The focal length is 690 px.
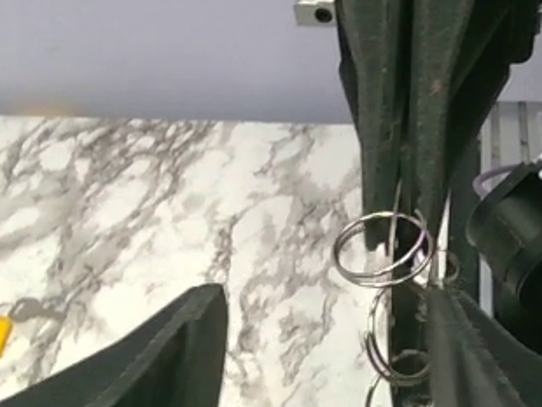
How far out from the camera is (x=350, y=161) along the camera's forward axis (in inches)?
28.01

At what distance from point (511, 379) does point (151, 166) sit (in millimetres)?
687

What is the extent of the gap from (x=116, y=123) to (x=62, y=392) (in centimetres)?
75.7

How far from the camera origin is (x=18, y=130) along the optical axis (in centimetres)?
84.2

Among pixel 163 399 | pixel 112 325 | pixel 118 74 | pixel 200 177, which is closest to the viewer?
pixel 163 399

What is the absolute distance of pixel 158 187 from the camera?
72.4 centimetres

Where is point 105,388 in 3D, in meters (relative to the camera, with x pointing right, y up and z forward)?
(-0.021, -0.024, 0.091)

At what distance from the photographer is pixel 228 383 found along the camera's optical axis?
0.536 meters

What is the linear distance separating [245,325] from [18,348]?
7.51 inches

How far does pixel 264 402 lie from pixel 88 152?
1.288 feet

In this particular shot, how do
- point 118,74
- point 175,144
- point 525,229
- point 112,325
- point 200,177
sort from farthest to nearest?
point 118,74 > point 175,144 > point 200,177 > point 112,325 > point 525,229

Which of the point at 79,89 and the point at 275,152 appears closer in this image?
the point at 275,152

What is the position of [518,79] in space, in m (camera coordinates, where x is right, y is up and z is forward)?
(0.269, 0.136, 0.722)

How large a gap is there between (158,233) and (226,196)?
3.01 inches

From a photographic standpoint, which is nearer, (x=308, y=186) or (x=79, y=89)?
(x=308, y=186)

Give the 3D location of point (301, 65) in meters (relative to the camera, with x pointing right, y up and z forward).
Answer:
(0.035, 0.153, 0.765)

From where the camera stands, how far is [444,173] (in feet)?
0.545

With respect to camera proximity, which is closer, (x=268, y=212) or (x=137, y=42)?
(x=268, y=212)

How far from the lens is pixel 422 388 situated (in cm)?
15.4

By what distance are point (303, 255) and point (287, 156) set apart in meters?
0.147

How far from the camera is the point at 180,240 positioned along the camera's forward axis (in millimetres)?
663

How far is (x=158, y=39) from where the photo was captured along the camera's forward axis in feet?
2.570

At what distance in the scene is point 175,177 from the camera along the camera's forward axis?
0.732m
